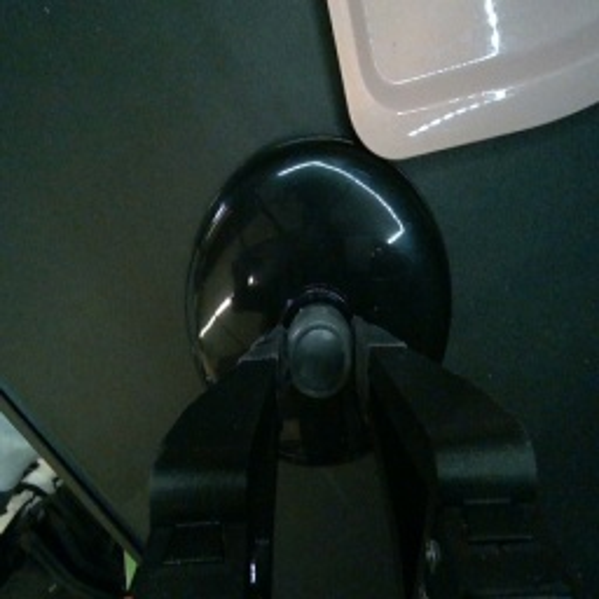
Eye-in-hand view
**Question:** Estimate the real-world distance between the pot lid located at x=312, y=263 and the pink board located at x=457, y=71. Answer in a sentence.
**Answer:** The direct distance between the pot lid located at x=312, y=263 and the pink board located at x=457, y=71 works out to 79mm.

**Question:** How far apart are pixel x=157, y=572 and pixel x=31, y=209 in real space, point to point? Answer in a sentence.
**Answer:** Going straight from pixel x=157, y=572 to pixel x=31, y=209 covers 160mm.

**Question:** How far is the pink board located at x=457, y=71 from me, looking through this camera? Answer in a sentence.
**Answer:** The distance between the lens and the pink board located at x=457, y=71 is 140mm.

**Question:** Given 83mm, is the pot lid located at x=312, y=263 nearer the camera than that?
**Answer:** nope

